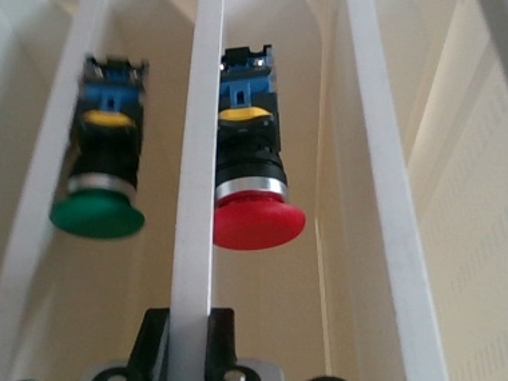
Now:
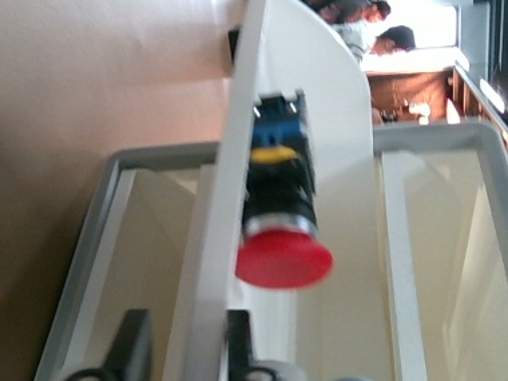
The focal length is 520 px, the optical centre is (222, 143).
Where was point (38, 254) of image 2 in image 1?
out of view
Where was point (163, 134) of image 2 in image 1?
out of view
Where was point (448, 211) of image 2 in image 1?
[414, 47]
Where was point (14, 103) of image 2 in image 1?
out of view
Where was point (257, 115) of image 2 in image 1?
moved
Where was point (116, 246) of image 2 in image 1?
out of view
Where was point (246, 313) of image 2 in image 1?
on the gripper
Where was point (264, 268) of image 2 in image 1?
moved
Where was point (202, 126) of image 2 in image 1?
out of view
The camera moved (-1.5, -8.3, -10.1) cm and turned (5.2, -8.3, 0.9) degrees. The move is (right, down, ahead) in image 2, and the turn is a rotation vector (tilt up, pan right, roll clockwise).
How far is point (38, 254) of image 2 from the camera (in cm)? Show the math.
In image 1: out of view, so can't triangulate
Depth ≈ 32.2 cm
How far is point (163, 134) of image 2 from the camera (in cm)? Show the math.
In image 1: out of view, so can't triangulate
Depth ≈ 53.8 cm
